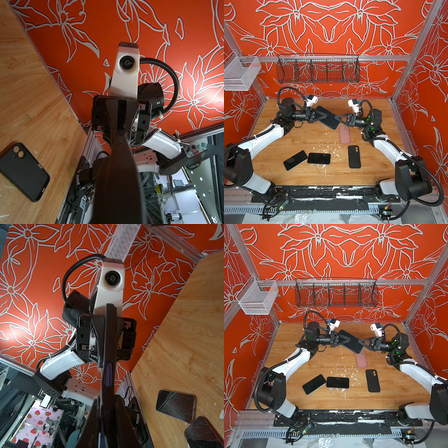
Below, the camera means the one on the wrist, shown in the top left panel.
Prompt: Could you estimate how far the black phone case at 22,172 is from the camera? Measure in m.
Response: 0.331

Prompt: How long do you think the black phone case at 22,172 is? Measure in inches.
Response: 5.9

